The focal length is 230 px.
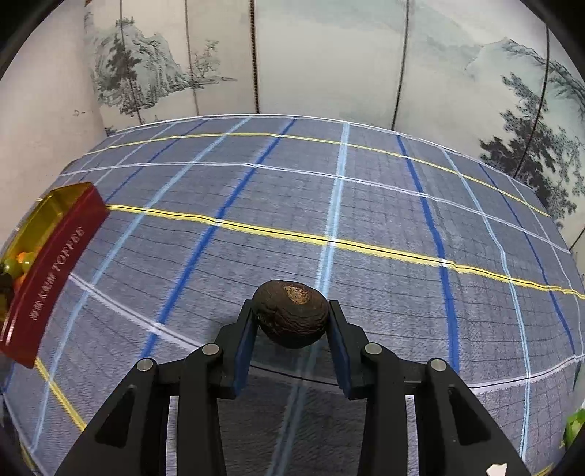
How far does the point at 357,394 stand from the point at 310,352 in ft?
0.216

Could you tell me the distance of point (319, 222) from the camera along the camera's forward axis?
201 millimetres

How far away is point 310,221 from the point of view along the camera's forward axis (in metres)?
0.202

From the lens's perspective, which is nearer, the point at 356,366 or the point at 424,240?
the point at 356,366

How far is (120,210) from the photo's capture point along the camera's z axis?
224 mm

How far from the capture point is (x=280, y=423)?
9.9cm

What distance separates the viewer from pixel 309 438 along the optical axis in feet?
0.302

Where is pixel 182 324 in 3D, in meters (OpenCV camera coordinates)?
(-0.075, 0.053, 0.138)

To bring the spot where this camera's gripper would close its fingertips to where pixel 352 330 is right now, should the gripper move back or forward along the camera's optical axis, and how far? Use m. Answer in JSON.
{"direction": "back", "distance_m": 0.039}

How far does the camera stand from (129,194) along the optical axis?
0.807ft

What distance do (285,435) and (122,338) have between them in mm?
133

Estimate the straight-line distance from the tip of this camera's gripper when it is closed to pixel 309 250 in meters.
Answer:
0.063

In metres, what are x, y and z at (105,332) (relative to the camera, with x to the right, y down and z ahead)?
(-0.148, 0.067, 0.126)

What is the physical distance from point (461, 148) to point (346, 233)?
711mm

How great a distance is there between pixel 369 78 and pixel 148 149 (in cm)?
66.8

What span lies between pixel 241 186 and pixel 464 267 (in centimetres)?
24.7

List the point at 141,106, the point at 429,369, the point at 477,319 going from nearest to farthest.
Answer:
the point at 429,369 < the point at 477,319 < the point at 141,106

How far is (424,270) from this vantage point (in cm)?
16.5

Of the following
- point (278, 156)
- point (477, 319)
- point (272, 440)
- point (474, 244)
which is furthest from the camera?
point (278, 156)

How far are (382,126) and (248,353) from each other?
81.0 centimetres

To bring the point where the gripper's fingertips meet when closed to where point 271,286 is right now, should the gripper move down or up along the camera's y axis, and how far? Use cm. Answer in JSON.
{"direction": "up", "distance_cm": 1.8}

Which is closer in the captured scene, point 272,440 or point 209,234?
point 272,440

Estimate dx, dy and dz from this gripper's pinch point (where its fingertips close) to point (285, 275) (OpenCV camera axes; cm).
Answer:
(-0.5, -1.7, 3.5)

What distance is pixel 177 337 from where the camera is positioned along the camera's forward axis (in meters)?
0.131

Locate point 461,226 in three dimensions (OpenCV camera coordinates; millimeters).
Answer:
(196, -25, 201)

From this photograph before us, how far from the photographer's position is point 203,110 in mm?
931

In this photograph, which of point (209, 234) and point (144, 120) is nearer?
point (209, 234)
